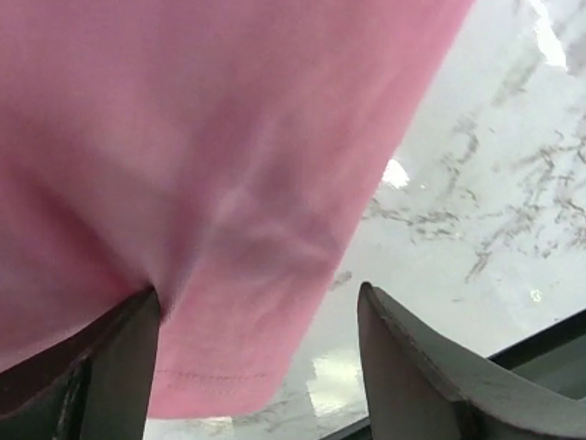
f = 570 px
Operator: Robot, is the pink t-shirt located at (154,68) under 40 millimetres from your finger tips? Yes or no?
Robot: no
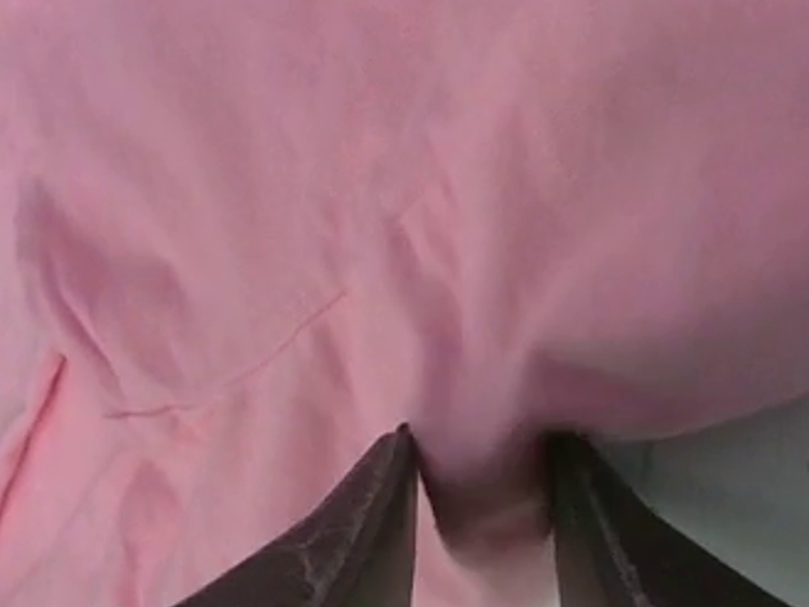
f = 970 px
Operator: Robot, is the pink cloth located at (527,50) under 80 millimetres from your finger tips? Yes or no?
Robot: yes
